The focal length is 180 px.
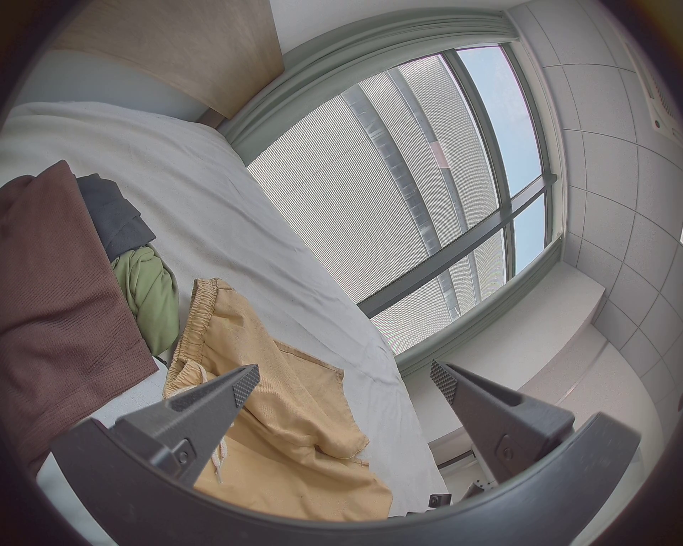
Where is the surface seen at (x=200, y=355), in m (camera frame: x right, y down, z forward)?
(-0.166, 0.097, 0.172)

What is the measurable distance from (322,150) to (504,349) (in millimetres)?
2479

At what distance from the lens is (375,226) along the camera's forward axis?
1264mm

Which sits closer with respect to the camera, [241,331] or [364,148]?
[241,331]

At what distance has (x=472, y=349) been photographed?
170.5 centimetres

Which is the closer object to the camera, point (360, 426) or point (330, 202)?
point (360, 426)

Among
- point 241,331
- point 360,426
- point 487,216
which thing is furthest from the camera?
point 487,216

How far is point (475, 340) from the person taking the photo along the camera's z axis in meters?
1.753

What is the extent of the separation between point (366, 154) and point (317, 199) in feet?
1.372

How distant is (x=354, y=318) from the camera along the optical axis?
1070 millimetres

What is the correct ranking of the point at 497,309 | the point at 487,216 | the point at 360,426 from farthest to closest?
1. the point at 497,309
2. the point at 487,216
3. the point at 360,426

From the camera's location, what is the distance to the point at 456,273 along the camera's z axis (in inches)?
59.12

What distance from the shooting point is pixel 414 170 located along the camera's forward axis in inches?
43.91

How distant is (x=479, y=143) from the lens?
1060mm

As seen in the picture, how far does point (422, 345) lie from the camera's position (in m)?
1.688

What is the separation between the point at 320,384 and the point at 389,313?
1235mm

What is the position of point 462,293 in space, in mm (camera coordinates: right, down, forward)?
(1200, 203, 1632)

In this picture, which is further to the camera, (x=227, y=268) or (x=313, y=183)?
(x=313, y=183)

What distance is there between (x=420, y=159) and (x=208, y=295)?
4.541 ft

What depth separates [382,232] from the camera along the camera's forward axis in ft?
4.245

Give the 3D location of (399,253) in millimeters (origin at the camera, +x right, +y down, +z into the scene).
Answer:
(453, -155, 1403)

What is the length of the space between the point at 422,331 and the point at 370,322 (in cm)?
72.1

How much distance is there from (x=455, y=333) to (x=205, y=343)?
2.054m
